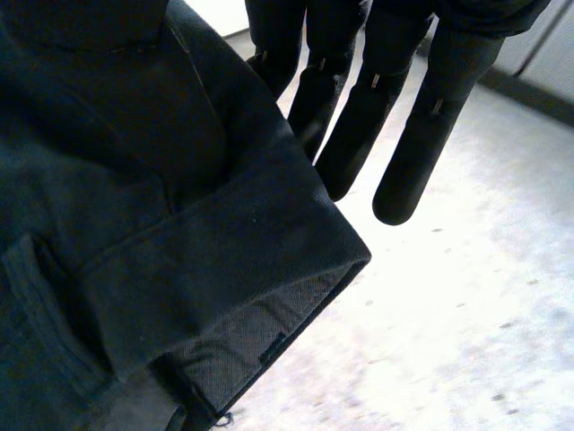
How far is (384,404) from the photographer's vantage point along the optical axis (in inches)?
19.33

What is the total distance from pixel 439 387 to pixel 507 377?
0.112 m

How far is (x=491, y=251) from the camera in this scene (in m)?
0.692

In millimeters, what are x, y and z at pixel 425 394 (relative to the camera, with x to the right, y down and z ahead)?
(204, 261, 503)

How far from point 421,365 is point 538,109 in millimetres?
931

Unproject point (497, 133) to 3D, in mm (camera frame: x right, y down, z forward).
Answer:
(589, -219, 968)

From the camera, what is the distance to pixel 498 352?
21.76 inches

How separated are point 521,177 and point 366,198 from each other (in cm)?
41.4

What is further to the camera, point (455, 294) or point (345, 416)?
point (455, 294)

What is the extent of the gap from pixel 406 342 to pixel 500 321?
17.5 cm

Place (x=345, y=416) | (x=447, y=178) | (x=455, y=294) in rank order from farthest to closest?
(x=447, y=178) > (x=455, y=294) > (x=345, y=416)

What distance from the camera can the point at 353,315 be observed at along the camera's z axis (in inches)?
22.76

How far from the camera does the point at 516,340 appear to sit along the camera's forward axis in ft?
1.866

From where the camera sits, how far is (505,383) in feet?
1.710

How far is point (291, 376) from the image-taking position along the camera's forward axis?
0.504m

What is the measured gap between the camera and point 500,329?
579mm

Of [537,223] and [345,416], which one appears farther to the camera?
[537,223]

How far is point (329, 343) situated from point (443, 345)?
0.183m

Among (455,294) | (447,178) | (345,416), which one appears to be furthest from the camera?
(447,178)

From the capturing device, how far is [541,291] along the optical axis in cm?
63.6

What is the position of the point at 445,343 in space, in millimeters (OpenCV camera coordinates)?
(256, 208, 557)

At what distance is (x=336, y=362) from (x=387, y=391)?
79mm

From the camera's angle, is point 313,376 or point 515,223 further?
point 515,223
